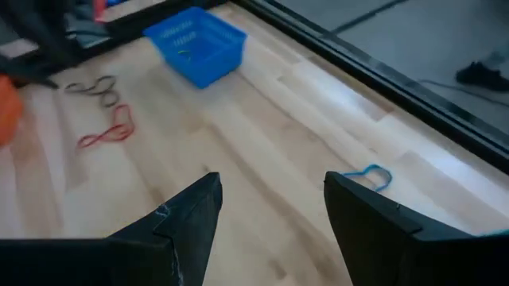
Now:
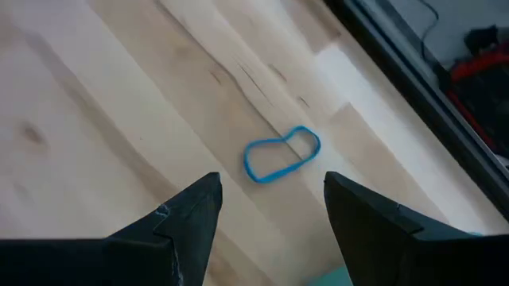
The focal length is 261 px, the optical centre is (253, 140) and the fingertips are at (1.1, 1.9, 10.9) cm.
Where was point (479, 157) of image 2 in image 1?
out of view
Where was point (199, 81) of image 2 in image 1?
[299, 141]
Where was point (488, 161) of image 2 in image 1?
out of view
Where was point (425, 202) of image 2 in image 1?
out of view
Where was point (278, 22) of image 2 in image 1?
[348, 106]
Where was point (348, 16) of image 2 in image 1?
[398, 98]
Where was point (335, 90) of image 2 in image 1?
[397, 142]
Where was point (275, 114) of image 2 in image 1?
[353, 158]
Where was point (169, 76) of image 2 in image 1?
[280, 139]
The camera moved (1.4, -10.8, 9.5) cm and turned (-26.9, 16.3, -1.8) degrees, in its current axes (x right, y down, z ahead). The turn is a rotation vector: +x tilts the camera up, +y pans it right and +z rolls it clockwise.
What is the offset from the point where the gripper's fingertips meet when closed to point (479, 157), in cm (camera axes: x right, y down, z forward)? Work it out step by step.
In image 1: out of view, so can't triangulate
Depth ~ 24.9 cm
Right of the camera ~ 22.0 cm
Down from the camera ~ 1.7 cm
Offset = (right, down, depth) - fingertips = (22.0, 1.7, 24.9) - (1.1, 1.9, 10.9) = (20.9, -0.2, 14.0) cm
Between the fingers? no
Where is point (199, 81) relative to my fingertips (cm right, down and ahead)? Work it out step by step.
In image 1: (299, 141)
Lens distortion: small
Without the rotation = (299, 141) rotated by (26.9, -16.3, 1.8) degrees = (226, 9)
Shift in y = 9 - 81 = -72 px
Pixels from centre = 9 - 140 = -131 px
Depth = (focal length * move down - pixels from centre * move ahead) / shift = (261 * (-10.8) - (-131) * 9.5) / (-72) = (-2818.8 - (-1244.5)) / (-72) = -1574.3 / (-72) = 21.9 cm
Right of the camera = (x - centre x) * depth / focal length = (199 - 253) * 21.9 / 261 = -4.5 cm
Down from the camera = (y - centre y) * depth / focal length = (81 - 140) * 21.9 / 261 = -5.0 cm
Offset = (right, down, depth) - fingertips = (-4.5, -5.0, 21.9) - (1.1, 1.9, 10.9) = (-5.6, -6.9, 11.0) cm
Between the fingers? no
